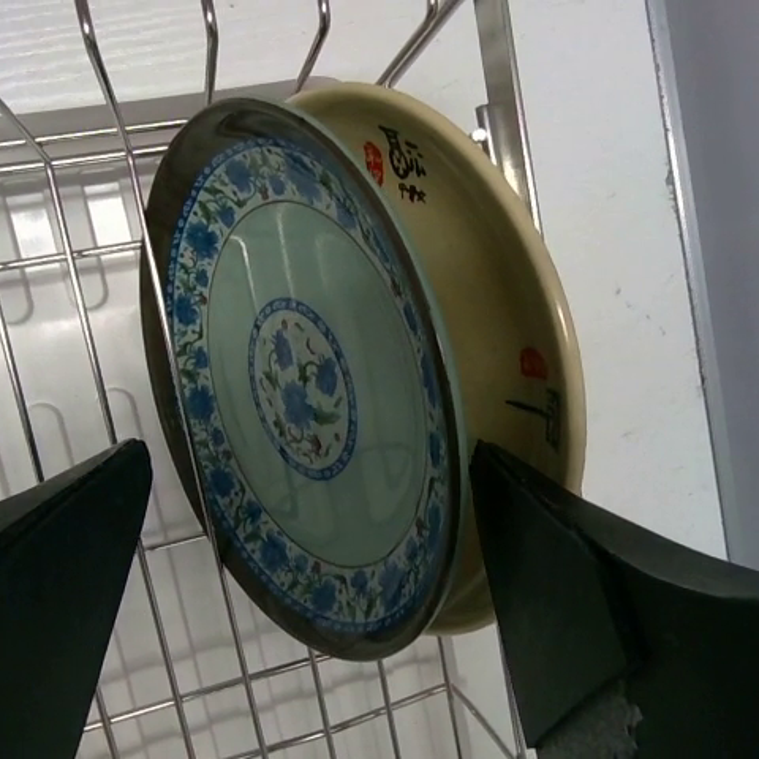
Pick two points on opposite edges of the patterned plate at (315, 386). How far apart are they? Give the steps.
Actual span: about 14.7 cm
Opposite edges: (233, 100), (373, 657)
Apparent span = sqrt((373 - 233)^2 + (657 - 100)^2) = 574 px
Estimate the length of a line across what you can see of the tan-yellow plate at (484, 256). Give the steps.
Actual span: about 9.5 cm
Opposite edges: (373, 86), (579, 489)
Apparent span = sqrt((579 - 373)^2 + (489 - 86)^2) = 453 px
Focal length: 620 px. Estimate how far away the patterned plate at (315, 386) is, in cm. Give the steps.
Distance from the camera = focal length * actual span / apparent span = 620 * 14.7 / 574 = 15.9 cm
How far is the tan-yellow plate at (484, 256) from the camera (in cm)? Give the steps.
Distance from the camera = focal length * actual span / apparent span = 620 * 9.5 / 453 = 13.0 cm
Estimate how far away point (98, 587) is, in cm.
11.6
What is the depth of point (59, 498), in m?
0.103
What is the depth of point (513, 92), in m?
0.134
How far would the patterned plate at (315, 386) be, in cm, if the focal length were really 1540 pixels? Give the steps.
Distance from the camera = focal length * actual span / apparent span = 1540 * 14.7 / 574 = 39.4 cm
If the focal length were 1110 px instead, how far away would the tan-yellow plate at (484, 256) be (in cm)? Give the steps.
Distance from the camera = focal length * actual span / apparent span = 1110 * 9.5 / 453 = 23.3 cm
